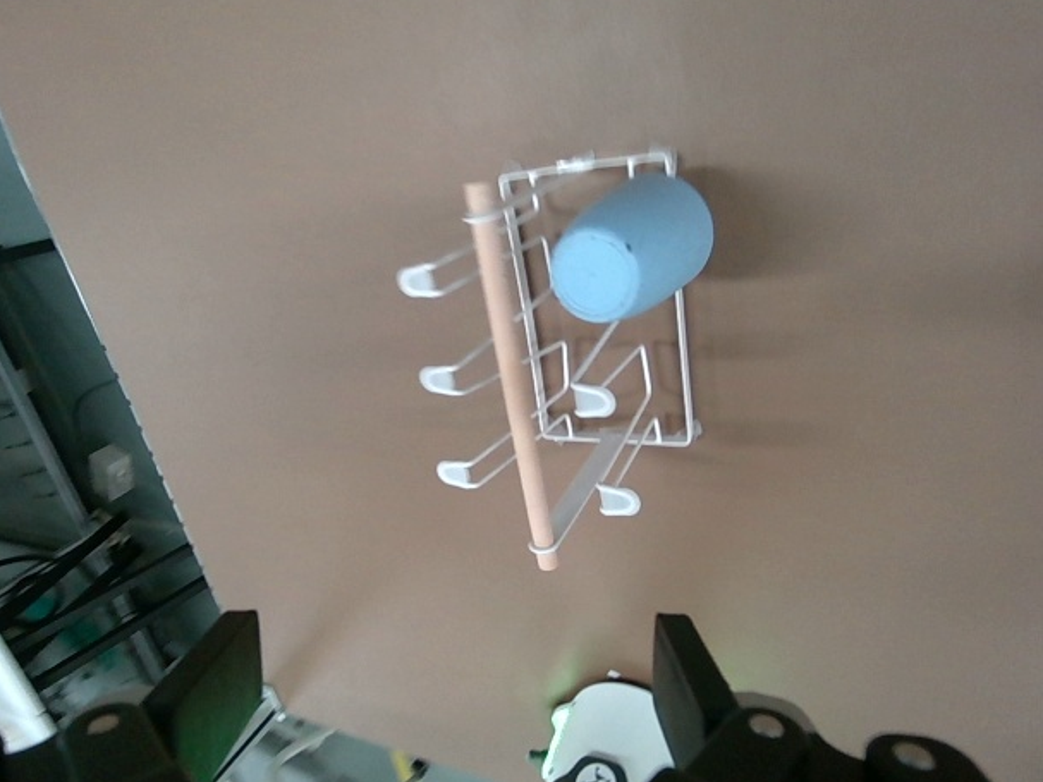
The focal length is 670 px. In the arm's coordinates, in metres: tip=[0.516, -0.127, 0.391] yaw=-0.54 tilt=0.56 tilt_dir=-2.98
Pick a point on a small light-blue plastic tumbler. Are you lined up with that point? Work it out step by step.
Small light-blue plastic tumbler: pixel (643, 239)
Going straight down, the gripper lands at: (717, 273)
Error right in the image ≈ -0.020 m
Error up in the image ≈ 0.053 m
Image right, in the arm's axes = (cos(yaw), sin(yaw)) = (cos(-0.54), sin(-0.54)) = (0.858, -0.514)
Image up, in the arm's axes = (-sin(yaw), cos(yaw)) = (0.514, 0.858)
Move = error right * image right + error up * image up = -0.020 * (0.858, -0.514) + 0.053 * (0.514, 0.858) = (0.010, 0.056) m
Goal = tip + move = (0.516, -0.127) + (0.010, 0.056) = (0.526, -0.071) m
Distance to move = sqrt(0.010^2 + 0.056^2) = 0.057 m
Lined up (within 0.02 m)? 0.057 >= 0.02, so no
